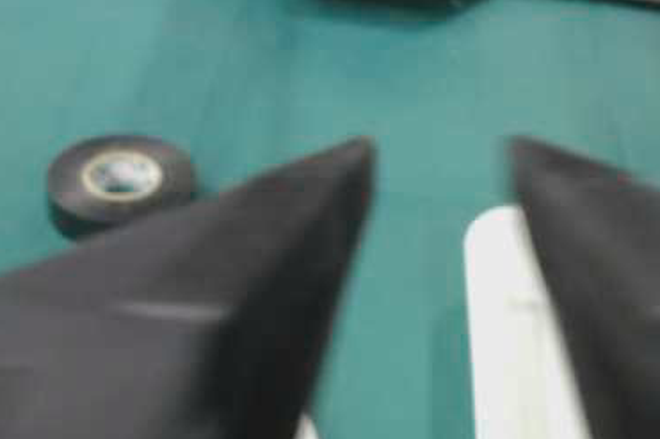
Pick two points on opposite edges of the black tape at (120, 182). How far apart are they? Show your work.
Actual size ≈ 7.3 cm
Edges: (47, 201), (188, 153)
Size in pixels = √((188 - 47)² + (201 - 153)²) = 149 px
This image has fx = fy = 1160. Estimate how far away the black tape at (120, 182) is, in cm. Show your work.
Distance from the camera = focal length × actual size / size in pixels = 1160 × 7.3 / 149 = 56.8 cm
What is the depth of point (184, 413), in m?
0.084
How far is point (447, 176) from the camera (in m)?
0.620
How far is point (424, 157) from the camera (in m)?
0.633
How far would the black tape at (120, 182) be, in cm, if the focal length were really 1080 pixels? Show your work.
Distance from the camera = focal length × actual size / size in pixels = 1080 × 7.3 / 149 = 52.9 cm
